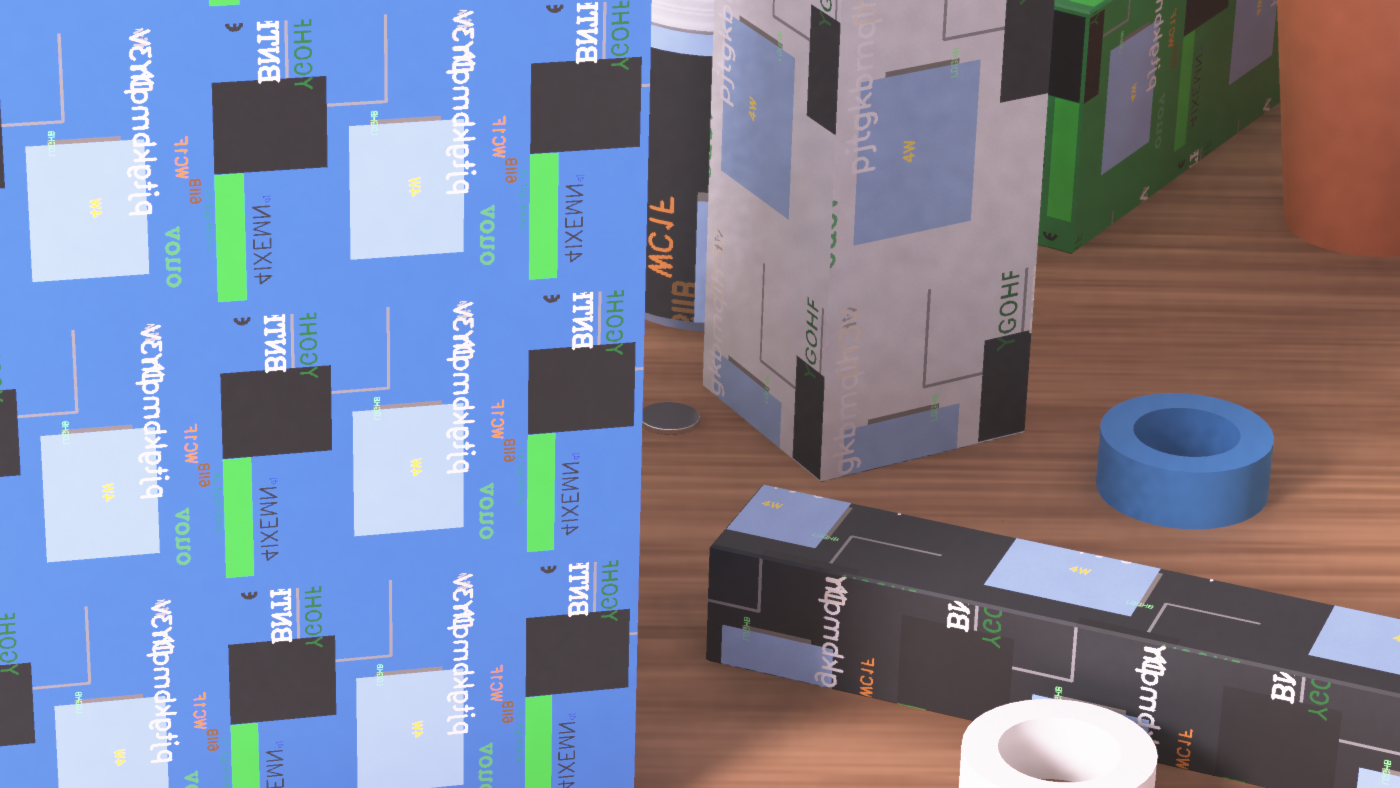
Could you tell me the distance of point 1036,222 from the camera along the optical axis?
1.223 meters

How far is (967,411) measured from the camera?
4.069ft

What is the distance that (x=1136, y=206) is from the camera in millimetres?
1410

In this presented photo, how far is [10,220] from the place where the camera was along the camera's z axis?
3.092 feet

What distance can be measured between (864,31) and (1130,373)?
188 millimetres

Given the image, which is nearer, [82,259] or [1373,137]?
[82,259]

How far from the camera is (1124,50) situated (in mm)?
1366

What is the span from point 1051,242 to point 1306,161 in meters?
0.090

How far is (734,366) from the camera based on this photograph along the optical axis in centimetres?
125.7

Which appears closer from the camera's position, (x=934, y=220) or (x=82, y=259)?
(x=82, y=259)

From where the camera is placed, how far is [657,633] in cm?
114.1

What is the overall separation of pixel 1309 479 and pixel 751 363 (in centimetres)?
17.3

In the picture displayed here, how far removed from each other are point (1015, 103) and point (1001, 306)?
0.066 meters

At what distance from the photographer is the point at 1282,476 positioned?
1.235 m

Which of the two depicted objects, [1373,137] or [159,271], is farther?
[1373,137]

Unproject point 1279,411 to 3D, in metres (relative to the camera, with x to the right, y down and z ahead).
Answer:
(0.181, 0.005, 1.274)

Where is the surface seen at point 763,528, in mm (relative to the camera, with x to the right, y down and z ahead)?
(17, 37, 1120)

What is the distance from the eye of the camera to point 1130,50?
1371mm

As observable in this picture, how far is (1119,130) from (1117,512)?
21.0 centimetres

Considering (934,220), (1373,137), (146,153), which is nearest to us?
(146,153)

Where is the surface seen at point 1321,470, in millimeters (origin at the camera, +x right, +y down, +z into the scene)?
(189, 23, 1239)

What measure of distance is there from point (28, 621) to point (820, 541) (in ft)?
0.762

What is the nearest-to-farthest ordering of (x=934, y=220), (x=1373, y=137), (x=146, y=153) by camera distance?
(x=146, y=153) → (x=934, y=220) → (x=1373, y=137)
